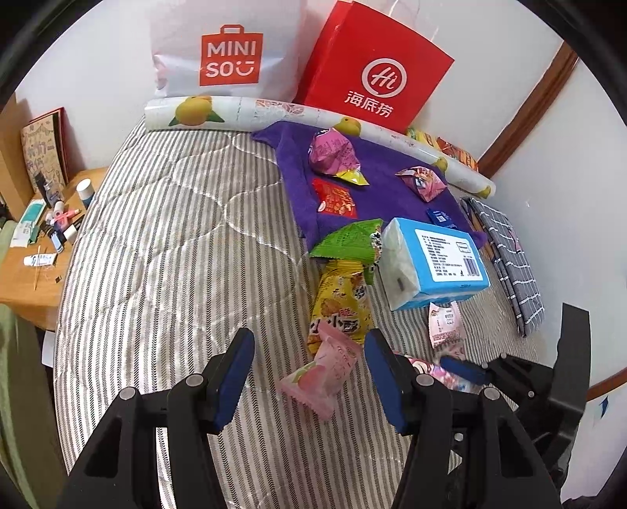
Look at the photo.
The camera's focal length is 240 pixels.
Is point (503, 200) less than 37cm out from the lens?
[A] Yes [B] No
B

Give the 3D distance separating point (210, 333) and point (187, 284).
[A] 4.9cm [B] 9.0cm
A

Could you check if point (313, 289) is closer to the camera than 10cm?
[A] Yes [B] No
B

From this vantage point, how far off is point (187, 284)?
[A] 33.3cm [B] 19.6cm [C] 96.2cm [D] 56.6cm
B

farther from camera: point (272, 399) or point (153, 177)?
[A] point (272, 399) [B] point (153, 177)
B

